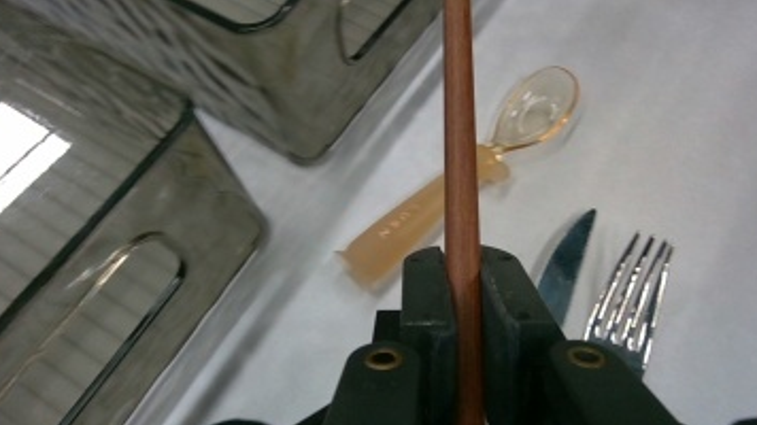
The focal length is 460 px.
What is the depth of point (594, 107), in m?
0.22
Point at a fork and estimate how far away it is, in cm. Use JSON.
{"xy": [619, 328], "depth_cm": 17.7}
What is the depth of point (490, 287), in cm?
8.7
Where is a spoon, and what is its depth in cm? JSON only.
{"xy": [539, 105], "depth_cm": 21.5}
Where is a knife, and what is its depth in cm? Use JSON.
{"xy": [564, 262], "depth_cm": 18.5}
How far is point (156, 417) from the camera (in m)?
0.17
